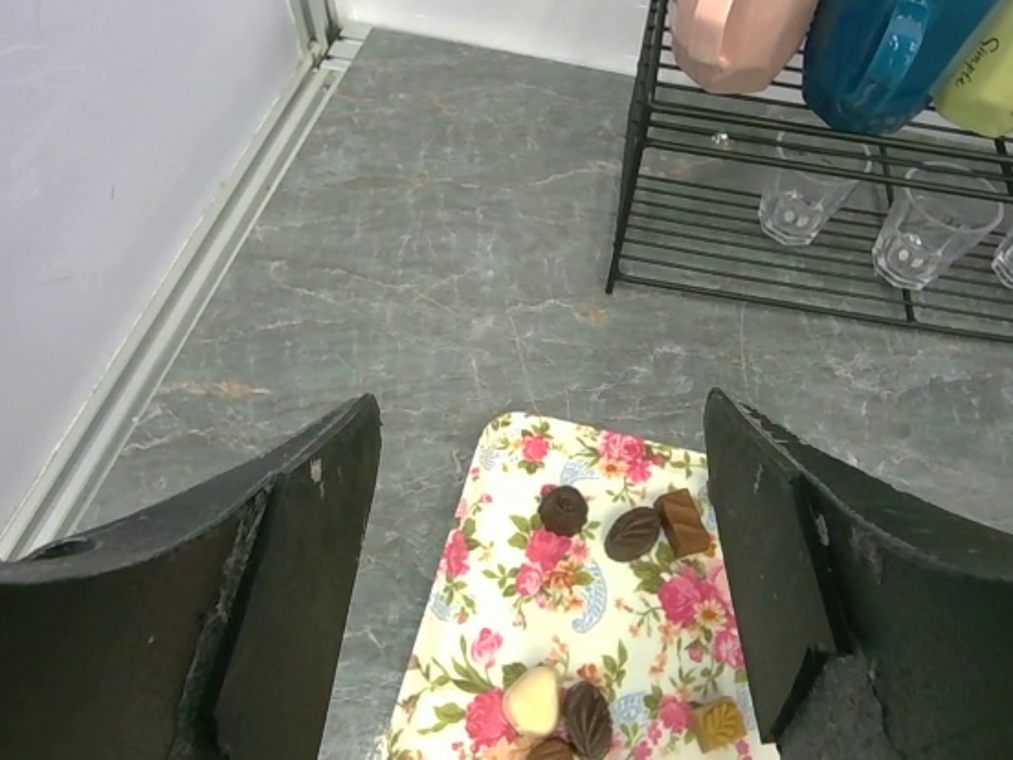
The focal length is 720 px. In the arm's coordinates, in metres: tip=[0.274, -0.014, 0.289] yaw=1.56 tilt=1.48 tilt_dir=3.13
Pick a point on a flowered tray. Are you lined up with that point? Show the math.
Flowered tray: at (525, 595)
Spot straight below the gripper: (516, 655)
Gap right in the image ≈ 0.005 m
Gap up in the image ≈ 0.030 m
Image right, in the arm's axes = (cos(yaw), sin(yaw)) = (cos(1.56), sin(1.56)) = (0.011, 1.000)
Image up, in the arm's axes = (-sin(yaw), cos(yaw)) = (-1.000, 0.011)
Move = gap right * image right + gap up * image up = 0.005 * (0.011, 1.000) + 0.030 * (-1.000, 0.011) = (-0.030, 0.005) m
New position = tip + move = (0.274, -0.014) + (-0.030, 0.005) = (0.244, -0.009) m
Length of the move = sqrt((-0.030)^2 + 0.005^2) = 0.030 m
Lined up (within 0.02 m)? 0.030 >= 0.02, so no
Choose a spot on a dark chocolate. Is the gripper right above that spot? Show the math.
Dark chocolate: at (562, 507)
Spot straight below the gripper: (516, 655)
Gap right in the image ≈ 0.024 m
Gap up in the image ≈ 0.076 m
Image right, in the arm's axes = (cos(yaw), sin(yaw)) = (cos(1.56), sin(1.56)) = (0.011, 1.000)
Image up, in the arm's axes = (-sin(yaw), cos(yaw)) = (-1.000, 0.011)
Move = gap right * image right + gap up * image up = 0.024 * (0.011, 1.000) + 0.076 * (-1.000, 0.011) = (-0.076, 0.025) m
New position = tip + move = (0.274, -0.014) + (-0.076, 0.025) = (0.198, 0.011) m
Length of the move = sqrt((-0.076)^2 + 0.025^2) = 0.080 m
Lined up (within 0.02 m)? 0.080 >= 0.02, so no
